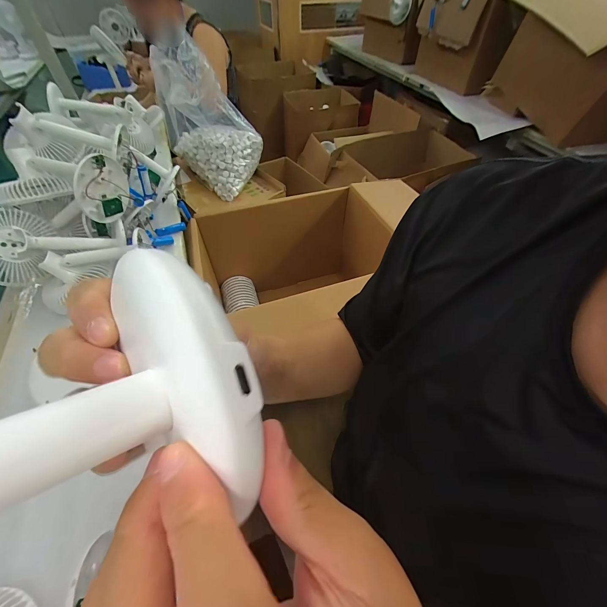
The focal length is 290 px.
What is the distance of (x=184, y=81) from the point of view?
0.819 meters

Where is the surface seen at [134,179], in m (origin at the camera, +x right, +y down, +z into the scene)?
(-0.394, -0.287, 0.664)

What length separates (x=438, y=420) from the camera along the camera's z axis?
220mm

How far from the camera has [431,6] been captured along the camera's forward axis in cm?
113.5

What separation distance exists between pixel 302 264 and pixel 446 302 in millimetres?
857

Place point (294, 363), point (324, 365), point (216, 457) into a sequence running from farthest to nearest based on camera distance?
point (324, 365), point (294, 363), point (216, 457)

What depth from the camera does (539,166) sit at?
7.85 inches

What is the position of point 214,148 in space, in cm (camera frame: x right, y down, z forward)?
(-27.8, -48.7, 89.7)

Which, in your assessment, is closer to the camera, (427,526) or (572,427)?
(572,427)

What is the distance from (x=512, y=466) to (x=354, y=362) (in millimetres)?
182

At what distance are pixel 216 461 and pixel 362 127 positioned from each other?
6.998 ft

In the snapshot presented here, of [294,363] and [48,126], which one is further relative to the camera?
[48,126]

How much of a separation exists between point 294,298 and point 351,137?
1434 millimetres

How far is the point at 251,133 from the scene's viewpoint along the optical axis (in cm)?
92.1

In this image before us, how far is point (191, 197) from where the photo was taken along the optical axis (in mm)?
975

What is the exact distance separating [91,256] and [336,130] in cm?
182.3

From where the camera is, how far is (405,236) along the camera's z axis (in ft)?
0.904

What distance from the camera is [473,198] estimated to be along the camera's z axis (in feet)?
0.732

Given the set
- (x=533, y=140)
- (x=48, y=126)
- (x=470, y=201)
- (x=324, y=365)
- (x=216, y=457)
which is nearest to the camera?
(x=216, y=457)

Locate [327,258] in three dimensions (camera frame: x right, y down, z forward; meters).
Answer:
(0.091, -0.167, 1.069)

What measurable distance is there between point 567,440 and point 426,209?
194mm

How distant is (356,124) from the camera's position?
1.922 meters

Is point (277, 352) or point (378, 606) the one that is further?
point (277, 352)
